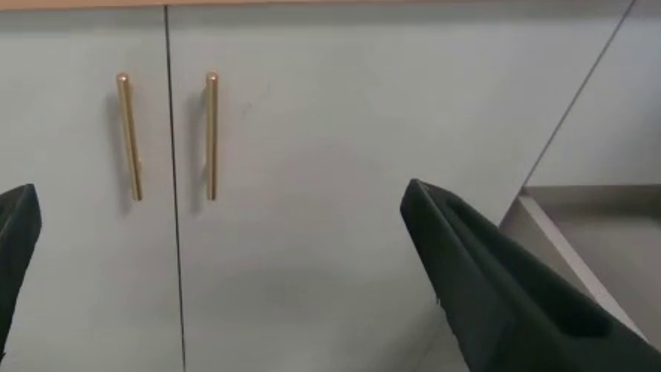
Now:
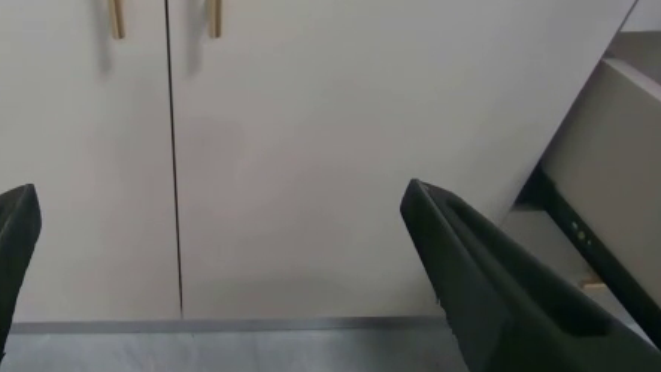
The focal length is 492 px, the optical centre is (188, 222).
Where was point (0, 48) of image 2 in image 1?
[43, 199]
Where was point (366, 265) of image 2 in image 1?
[339, 337]
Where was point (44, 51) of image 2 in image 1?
[77, 200]
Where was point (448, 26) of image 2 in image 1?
[394, 182]
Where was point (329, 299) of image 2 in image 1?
[309, 362]
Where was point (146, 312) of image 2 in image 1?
out of view
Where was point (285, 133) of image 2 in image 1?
[269, 250]
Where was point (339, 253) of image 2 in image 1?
[316, 329]
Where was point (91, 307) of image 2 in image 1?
[107, 368]
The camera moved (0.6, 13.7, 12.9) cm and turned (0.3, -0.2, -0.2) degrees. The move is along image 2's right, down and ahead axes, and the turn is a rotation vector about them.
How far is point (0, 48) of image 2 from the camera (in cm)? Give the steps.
Same point in image 1: (43, 199)
Lens distortion: small
Corrected for the turn = (43, 199) rotated by (-0.3, 0.2, 0.2) degrees = (45, 201)
Shift in y = 201 - 48 = 153 px
Pixels from centre = 201 - 222 = -21 px
Depth = (focal length · move down - pixels from centre · move ahead) / shift = (492 · 13.7 - (-21) · 12.9) / 153 = (6740.4 - (-270.9)) / 153 = 7011.3 / 153 = 45.8 cm
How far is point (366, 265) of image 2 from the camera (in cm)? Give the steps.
Same point in image 1: (339, 337)
Lens distortion: small
Corrected for the turn = (339, 337) rotated by (-0.3, 0.2, 0.2) degrees = (341, 340)
Shift in y = 340 - 265 = 75 px
Pixels from centre = 340 - 222 = 118 px
Depth = (focal length · move down - pixels from centre · move ahead) / shift = (492 · 13.7 - 118 · 12.9) / 75 = (6740.4 - 1522.2) / 75 = 5218.2 / 75 = 69.6 cm
